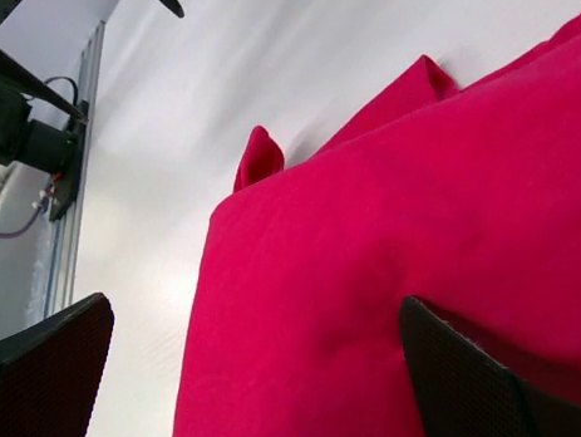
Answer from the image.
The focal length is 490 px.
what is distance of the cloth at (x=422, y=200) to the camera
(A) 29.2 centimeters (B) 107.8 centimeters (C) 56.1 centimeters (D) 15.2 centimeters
(D) 15.2 centimeters
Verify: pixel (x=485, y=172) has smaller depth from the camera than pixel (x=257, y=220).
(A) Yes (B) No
(A) Yes
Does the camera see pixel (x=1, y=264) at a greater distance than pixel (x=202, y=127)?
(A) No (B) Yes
(B) Yes
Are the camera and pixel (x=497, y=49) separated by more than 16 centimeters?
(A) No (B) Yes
(B) Yes
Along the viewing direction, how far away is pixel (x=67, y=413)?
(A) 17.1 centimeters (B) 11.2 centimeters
(B) 11.2 centimeters
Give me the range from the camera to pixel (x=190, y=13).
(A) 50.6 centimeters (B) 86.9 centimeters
(A) 50.6 centimeters
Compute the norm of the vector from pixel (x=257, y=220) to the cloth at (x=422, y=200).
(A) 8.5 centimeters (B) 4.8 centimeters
(A) 8.5 centimeters
